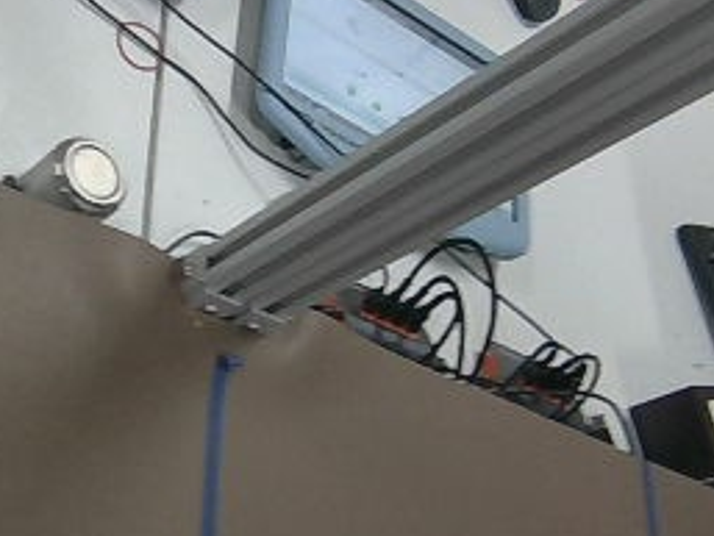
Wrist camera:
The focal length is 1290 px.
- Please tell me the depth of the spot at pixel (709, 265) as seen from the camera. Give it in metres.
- 1.396 metres
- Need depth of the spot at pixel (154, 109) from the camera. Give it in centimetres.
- 95.8 centimetres
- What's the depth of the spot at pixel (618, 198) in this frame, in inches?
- 53.5 inches
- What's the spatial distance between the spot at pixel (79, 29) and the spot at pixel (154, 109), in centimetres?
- 8.1 centimetres
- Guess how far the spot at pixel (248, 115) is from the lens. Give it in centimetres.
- 102.7 centimetres
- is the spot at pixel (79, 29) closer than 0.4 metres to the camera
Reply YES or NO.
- NO
